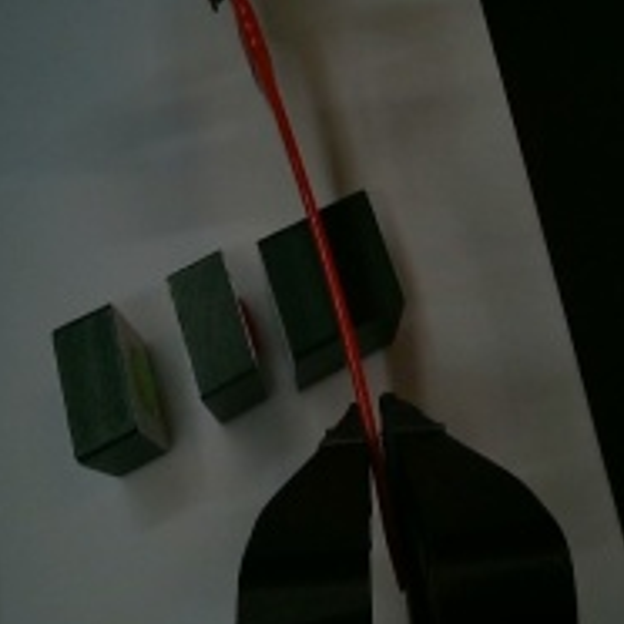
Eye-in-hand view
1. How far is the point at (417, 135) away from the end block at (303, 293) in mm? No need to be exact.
90
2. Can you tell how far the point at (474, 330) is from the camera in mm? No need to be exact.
205
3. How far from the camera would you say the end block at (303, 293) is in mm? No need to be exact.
179
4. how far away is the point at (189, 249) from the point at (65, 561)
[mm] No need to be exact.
98
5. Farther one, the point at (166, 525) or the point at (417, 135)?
point at (417, 135)
